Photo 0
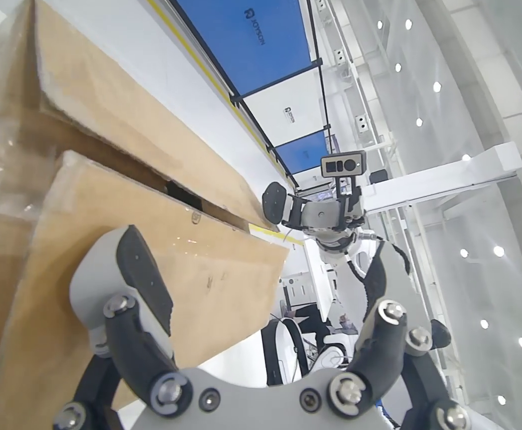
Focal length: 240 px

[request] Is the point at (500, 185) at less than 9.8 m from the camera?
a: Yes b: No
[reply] a
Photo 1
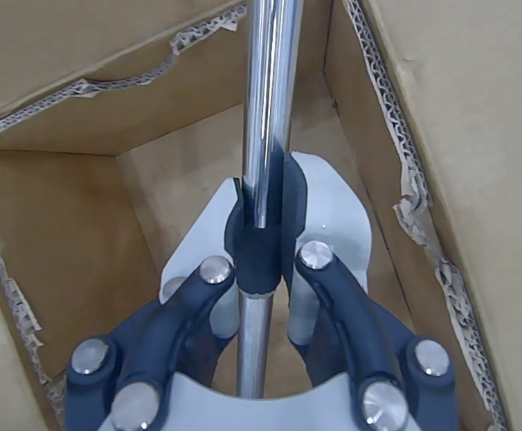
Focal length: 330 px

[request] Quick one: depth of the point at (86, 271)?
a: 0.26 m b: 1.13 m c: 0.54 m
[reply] a
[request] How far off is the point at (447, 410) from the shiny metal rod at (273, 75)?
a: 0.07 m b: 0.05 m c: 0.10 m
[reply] c
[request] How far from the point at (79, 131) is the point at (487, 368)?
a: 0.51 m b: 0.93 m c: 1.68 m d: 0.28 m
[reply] d
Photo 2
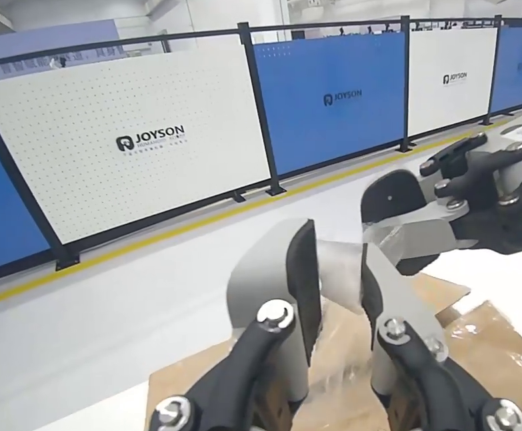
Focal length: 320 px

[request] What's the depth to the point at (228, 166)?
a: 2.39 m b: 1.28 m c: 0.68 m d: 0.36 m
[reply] a
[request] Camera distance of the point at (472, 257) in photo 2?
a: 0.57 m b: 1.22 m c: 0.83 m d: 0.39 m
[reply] a
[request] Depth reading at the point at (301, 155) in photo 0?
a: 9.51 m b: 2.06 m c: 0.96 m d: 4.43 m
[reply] d
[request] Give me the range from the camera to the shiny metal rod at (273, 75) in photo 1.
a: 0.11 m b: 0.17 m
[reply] a
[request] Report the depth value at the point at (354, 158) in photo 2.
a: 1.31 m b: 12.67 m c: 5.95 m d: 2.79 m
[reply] d
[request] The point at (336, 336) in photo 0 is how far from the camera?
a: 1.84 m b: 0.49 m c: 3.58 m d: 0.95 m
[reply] a
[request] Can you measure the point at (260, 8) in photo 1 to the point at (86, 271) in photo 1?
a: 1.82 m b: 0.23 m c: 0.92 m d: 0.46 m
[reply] b
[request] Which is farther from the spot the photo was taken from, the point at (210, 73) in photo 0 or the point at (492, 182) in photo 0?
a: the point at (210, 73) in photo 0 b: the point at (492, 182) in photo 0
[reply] b
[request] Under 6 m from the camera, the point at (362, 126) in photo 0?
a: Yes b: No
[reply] b
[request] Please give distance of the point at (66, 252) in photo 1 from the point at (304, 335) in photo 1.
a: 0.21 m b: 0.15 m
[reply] a
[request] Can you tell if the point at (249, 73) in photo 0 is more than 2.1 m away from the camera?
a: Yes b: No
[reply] a
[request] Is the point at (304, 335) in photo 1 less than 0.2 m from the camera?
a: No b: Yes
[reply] b
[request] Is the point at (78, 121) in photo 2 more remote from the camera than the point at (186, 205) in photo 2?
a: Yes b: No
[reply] b
